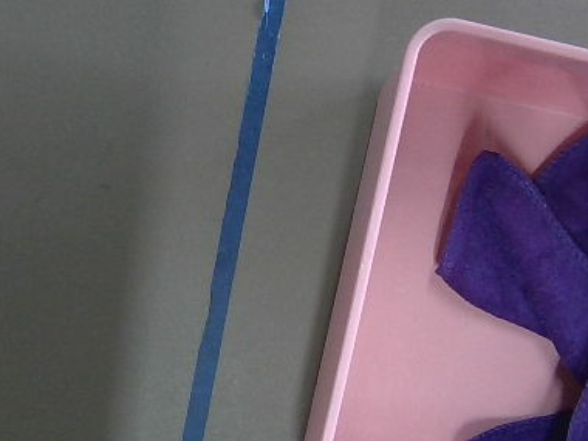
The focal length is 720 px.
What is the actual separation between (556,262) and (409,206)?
0.074 meters

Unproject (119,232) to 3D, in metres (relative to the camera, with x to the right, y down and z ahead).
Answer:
(-0.083, 0.006, 0.343)

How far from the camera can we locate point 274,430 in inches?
14.06

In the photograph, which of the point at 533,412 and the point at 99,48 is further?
the point at 533,412

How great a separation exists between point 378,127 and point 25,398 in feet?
0.695

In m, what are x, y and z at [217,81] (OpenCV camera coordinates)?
(-0.036, -0.066, 0.336)

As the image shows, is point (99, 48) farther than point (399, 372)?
No

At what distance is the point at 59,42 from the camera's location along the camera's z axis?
33.1 centimetres

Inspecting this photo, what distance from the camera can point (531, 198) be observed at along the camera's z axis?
1.092 feet

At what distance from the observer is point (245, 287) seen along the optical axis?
0.348 m

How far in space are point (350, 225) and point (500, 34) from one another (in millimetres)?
131

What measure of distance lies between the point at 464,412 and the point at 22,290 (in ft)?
0.734

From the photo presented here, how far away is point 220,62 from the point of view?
0.335m

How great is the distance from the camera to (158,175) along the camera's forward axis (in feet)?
1.116

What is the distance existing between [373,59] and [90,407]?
0.216 m

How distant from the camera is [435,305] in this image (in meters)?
0.353

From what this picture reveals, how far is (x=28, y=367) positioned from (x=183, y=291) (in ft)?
0.269

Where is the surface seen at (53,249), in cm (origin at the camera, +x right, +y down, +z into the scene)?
(-11.4, 1.4, 34.2)

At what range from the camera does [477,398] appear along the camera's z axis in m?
0.360

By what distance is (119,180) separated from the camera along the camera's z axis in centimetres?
34.0

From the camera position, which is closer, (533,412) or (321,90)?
(321,90)
